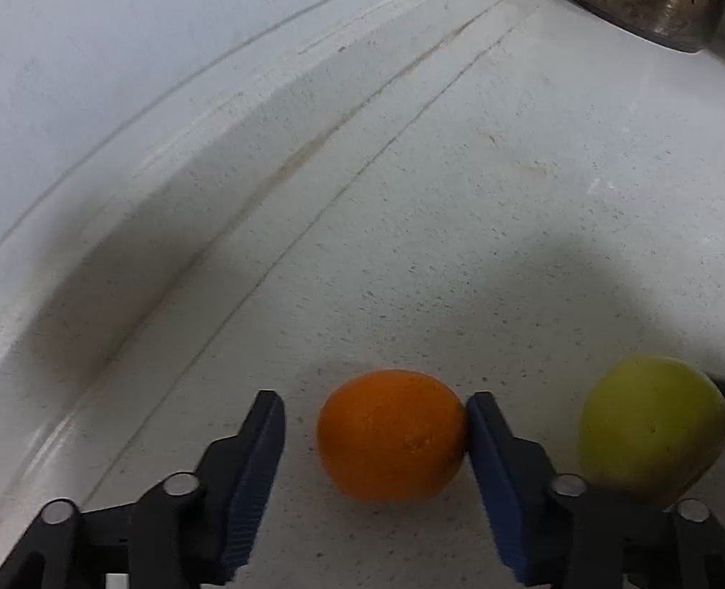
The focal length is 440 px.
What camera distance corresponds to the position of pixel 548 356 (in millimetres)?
127

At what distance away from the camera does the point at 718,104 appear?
24.4 cm

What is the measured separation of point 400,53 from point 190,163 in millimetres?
139

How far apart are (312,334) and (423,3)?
230mm

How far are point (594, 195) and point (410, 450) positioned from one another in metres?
0.14

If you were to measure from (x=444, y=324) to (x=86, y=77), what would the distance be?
5.60 inches

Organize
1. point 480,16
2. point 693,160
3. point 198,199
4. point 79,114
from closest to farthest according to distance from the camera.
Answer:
point 79,114 → point 198,199 → point 693,160 → point 480,16

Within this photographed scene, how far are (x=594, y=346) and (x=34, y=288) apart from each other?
0.617 ft

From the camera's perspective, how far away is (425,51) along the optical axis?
0.749 ft

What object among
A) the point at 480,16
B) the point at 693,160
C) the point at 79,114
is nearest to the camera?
the point at 79,114

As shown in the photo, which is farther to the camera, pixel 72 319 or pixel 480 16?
pixel 480 16

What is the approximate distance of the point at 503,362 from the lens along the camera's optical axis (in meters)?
0.13

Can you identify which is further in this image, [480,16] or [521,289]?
[480,16]

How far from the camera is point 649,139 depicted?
0.20 meters

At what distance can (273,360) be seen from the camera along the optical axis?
4.91 inches

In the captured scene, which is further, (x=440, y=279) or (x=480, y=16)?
(x=480, y=16)

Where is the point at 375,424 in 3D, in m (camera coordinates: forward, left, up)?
(0.093, -0.003, -0.028)

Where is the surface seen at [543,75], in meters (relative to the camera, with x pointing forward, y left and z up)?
(0.225, -0.108, 0.131)

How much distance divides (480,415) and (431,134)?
0.13 metres

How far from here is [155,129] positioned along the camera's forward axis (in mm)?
137

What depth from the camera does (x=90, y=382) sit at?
11.9 cm

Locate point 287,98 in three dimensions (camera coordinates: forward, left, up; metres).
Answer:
(0.185, 0.035, 0.089)

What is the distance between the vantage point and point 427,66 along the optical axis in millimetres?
218
